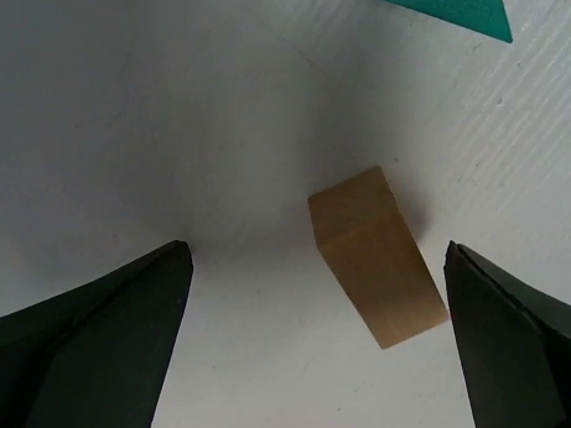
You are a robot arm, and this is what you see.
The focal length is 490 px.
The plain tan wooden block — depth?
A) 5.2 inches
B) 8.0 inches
A
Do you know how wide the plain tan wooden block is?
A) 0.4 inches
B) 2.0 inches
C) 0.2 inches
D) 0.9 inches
D
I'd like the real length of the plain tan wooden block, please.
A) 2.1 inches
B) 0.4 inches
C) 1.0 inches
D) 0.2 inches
A
